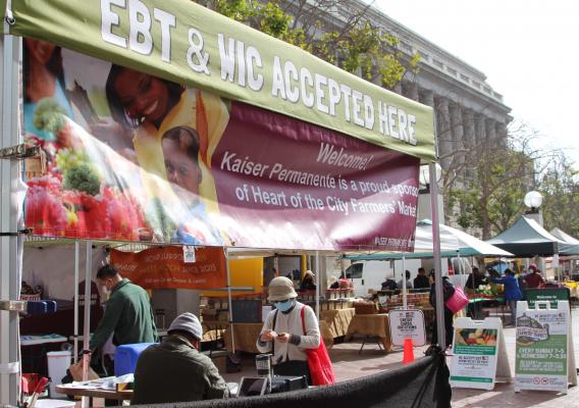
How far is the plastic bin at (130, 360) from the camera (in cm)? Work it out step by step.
Opposite edges: (115, 375), (154, 343)
Physical span ≈ 44.6 cm
Span in pixels = √((154 − 115)² + (375 − 343)²) = 50 px
Focal length ≈ 680 px
Depth = focal length × physical span / span in pixels = 680 × 44.6 / 50 = 606.6 cm
